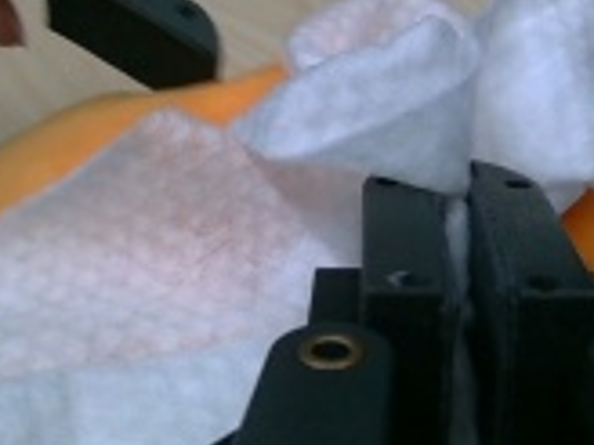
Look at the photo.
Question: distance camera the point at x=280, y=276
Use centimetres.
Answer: 11 centimetres

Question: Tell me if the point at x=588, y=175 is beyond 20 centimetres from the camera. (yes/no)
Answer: No

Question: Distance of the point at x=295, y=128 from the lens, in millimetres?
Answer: 107 millimetres

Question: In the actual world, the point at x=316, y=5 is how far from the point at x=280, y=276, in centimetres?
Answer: 25 centimetres

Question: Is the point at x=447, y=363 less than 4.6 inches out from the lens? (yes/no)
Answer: Yes

